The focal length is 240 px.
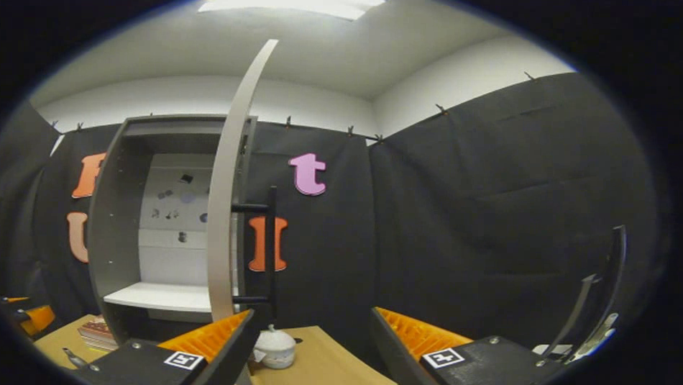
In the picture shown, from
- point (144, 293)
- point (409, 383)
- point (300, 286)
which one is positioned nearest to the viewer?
point (409, 383)

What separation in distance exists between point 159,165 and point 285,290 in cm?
83.6

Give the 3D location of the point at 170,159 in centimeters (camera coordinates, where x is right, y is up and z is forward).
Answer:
(-64.7, 17.4, 69.7)

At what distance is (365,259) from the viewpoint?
1.18 meters

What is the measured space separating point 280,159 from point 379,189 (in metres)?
0.60

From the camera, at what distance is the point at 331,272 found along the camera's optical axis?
107.4 cm

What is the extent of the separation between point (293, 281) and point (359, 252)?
38.7cm

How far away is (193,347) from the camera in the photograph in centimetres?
6.5

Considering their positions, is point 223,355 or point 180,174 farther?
point 180,174

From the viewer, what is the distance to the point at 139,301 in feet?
1.18

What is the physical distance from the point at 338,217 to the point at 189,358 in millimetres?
1146

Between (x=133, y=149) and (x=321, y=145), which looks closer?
(x=133, y=149)

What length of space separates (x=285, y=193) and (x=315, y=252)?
0.36 m

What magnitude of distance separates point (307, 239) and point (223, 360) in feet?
3.41

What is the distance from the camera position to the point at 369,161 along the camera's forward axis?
4.689ft

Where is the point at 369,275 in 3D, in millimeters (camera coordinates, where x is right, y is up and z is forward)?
(160, -500, 1159)

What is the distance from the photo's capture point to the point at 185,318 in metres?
0.59

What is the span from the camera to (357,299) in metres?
1.08

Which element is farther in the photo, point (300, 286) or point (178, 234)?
point (300, 286)

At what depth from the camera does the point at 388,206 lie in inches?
49.54

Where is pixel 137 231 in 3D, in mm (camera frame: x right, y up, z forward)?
(-718, -125, 563)

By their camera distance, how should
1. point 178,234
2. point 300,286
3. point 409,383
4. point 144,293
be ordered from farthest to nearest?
point 300,286
point 178,234
point 144,293
point 409,383

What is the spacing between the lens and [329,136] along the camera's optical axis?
4.619 ft
